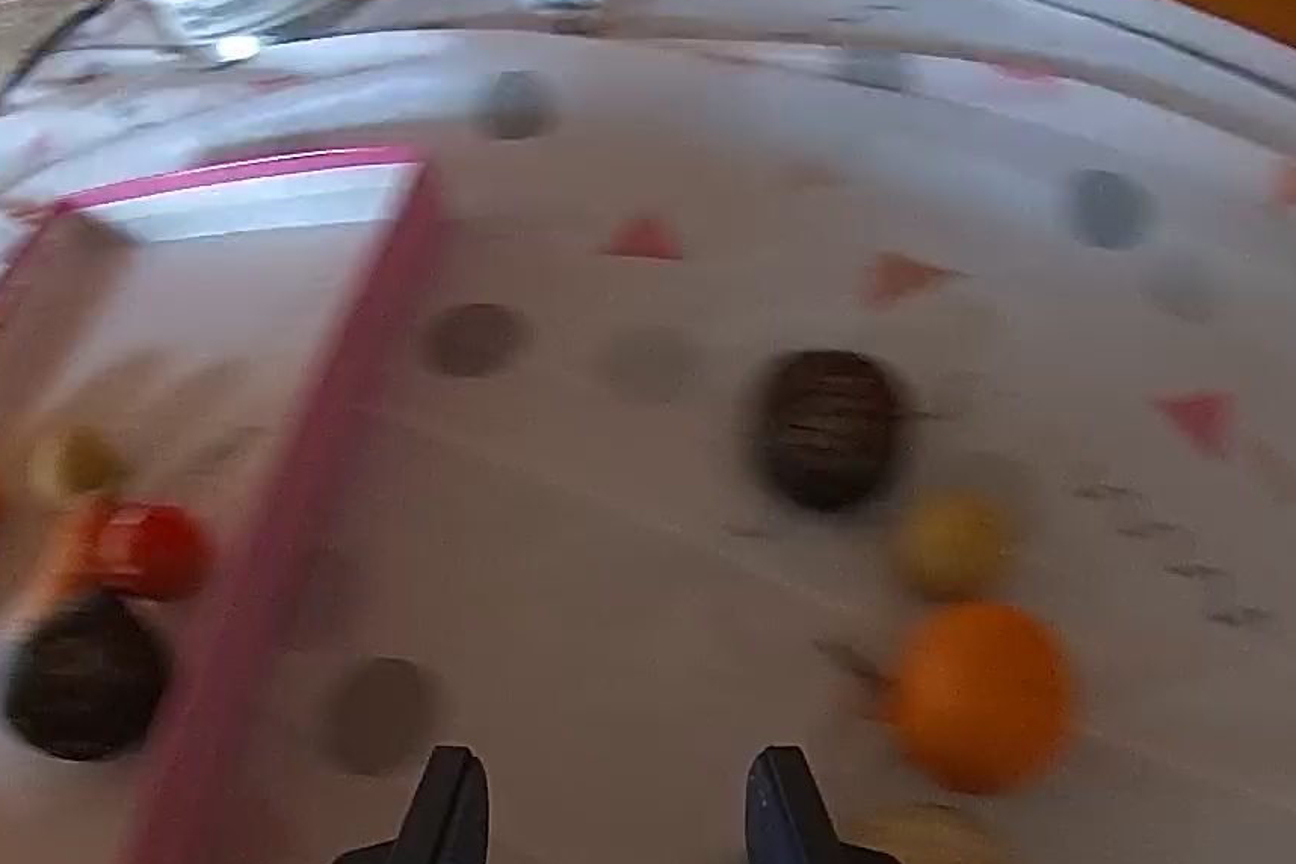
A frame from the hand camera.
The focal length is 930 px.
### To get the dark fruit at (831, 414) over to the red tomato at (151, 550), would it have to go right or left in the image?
left

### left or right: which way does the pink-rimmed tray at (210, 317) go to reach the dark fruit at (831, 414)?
right

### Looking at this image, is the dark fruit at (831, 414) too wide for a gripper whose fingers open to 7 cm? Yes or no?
no

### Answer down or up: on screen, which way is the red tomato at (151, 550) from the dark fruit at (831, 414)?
down

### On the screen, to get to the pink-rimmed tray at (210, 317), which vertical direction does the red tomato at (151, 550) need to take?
up

